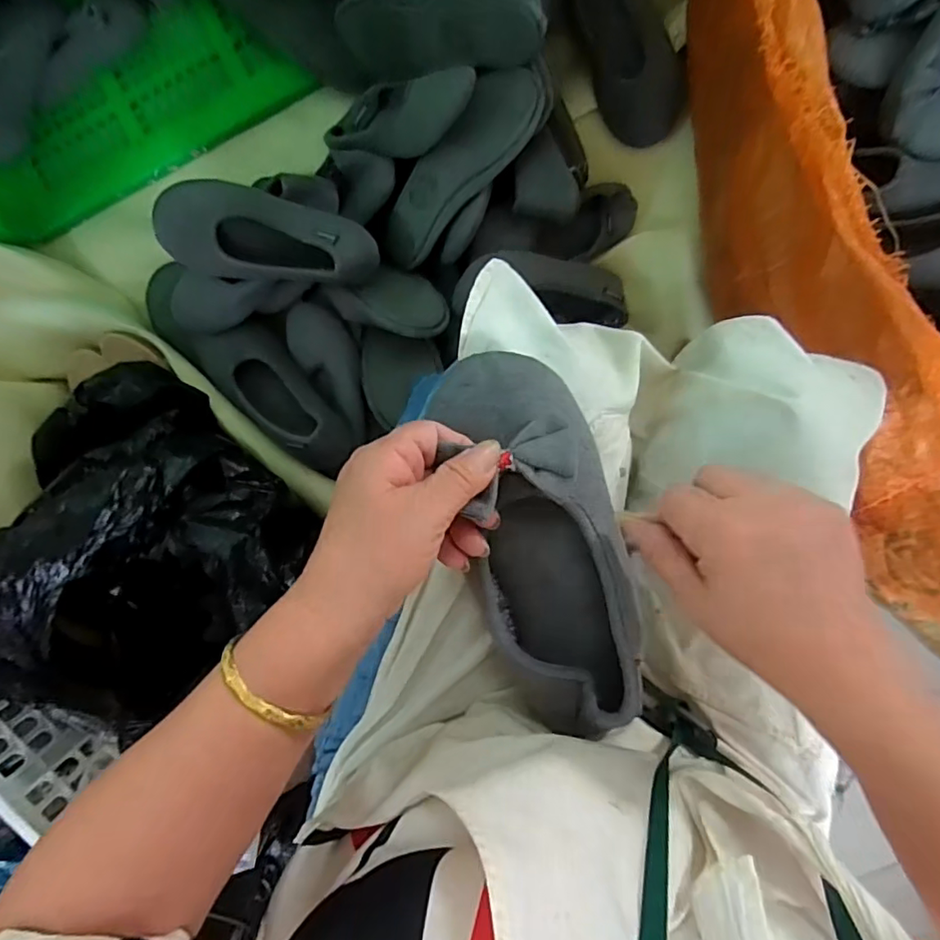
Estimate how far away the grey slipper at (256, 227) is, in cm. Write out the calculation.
Edge pixels: (152, 215), (380, 259)
Real size across the line of sight ≈ 25.3 cm
Apparent size = sqrt((380 - 152)^2 + (259 - 215)^2) = 232 px
Focal length ≈ 560 px
Depth = focal length * real size / apparent size = 560 * 25.3 / 232 = 61.1 cm
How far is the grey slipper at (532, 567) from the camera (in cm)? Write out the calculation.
Edge pixels: (486, 353), (604, 736)
Real size across the line of sight ≈ 22.9 cm
Apparent size = sqrt((604 - 486)^2 + (736 - 353)^2) = 401 px
Depth = focal length * real size / apparent size = 560 * 22.9 / 401 = 32.0 cm
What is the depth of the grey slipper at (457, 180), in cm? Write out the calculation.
Edge pixels: (536, 68), (387, 251)
Real size across the line of sight ≈ 26.2 cm
Apparent size = sqrt((536 - 387)^2 + (251 - 68)^2) = 236 px
Depth = focal length * real size / apparent size = 560 * 26.2 / 236 = 62.2 cm
